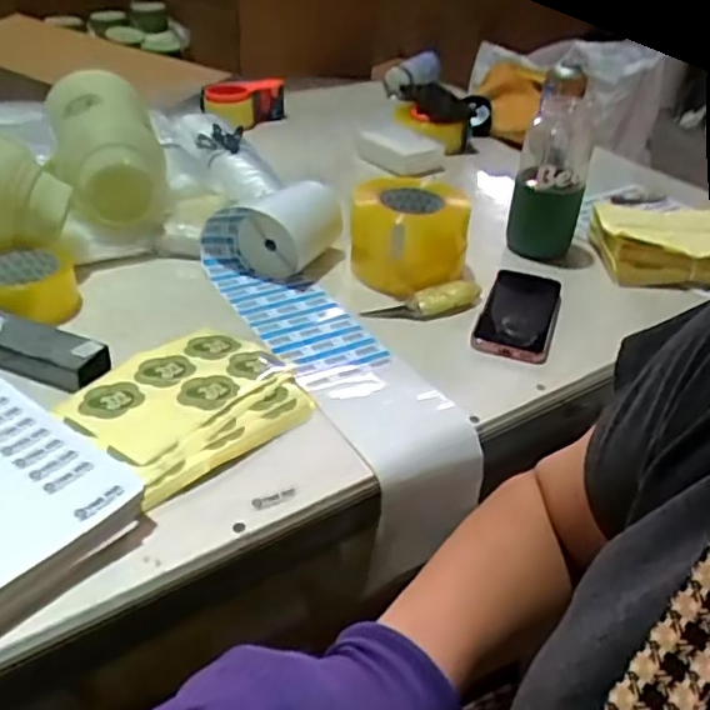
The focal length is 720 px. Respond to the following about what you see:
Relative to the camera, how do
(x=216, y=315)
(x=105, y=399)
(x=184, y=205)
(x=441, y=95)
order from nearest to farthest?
(x=105, y=399) < (x=216, y=315) < (x=184, y=205) < (x=441, y=95)

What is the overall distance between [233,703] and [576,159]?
2.471ft

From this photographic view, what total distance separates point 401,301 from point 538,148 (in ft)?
0.874

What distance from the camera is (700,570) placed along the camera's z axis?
244mm

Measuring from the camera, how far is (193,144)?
1007 mm

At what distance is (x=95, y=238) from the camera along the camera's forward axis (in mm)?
835

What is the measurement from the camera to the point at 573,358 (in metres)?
0.729

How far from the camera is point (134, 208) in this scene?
0.885 m

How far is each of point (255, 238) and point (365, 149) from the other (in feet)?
1.138

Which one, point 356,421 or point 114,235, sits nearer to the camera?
point 356,421

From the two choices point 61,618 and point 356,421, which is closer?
point 61,618

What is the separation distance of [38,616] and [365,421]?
0.986 feet

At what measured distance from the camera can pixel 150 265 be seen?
849 mm

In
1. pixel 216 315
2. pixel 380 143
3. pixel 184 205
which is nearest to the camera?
pixel 216 315

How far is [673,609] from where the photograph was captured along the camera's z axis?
0.243m

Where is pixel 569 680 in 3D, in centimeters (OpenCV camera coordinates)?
(7.9, 11.9, 26.5)

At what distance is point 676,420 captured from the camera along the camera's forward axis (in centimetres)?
30.8

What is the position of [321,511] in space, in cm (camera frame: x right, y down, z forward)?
(-2.6, 12.4, 57.2)

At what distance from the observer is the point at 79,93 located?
87.6 centimetres

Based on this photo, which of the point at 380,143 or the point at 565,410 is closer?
the point at 565,410

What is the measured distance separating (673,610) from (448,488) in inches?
15.58

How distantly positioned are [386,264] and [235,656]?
0.562m

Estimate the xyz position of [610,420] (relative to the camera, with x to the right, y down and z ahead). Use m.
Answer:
(0.136, 0.035, 0.384)
